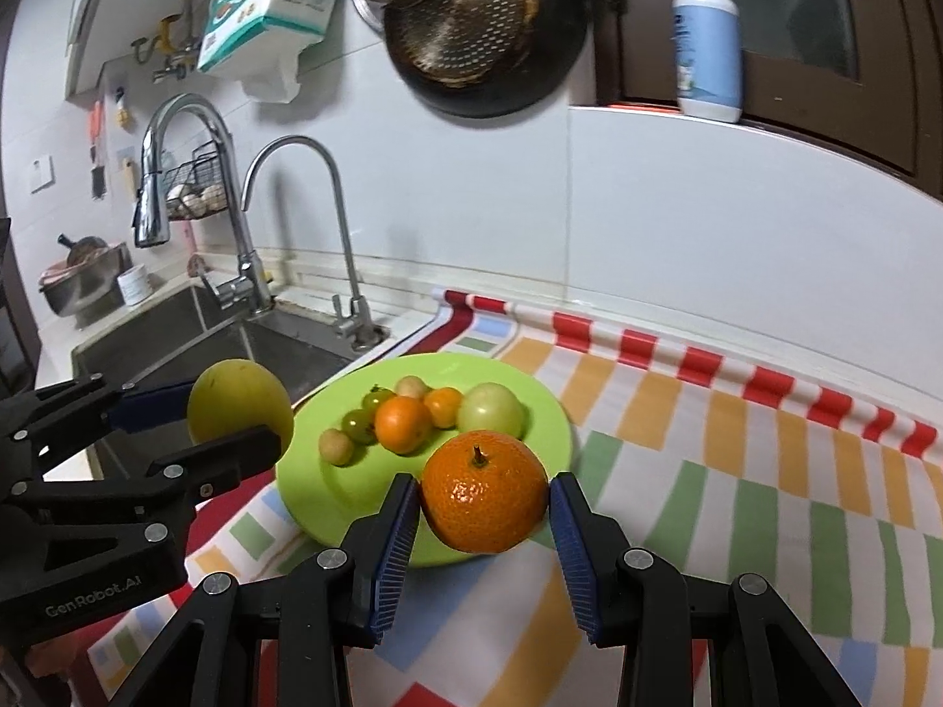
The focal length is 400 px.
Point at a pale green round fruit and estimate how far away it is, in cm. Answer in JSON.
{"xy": [491, 411], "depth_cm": 27.5}
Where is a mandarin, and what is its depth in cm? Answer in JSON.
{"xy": [485, 491], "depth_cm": 10.7}
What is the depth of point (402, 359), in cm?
37.7
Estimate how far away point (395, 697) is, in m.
0.150
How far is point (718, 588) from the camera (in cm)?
6.5
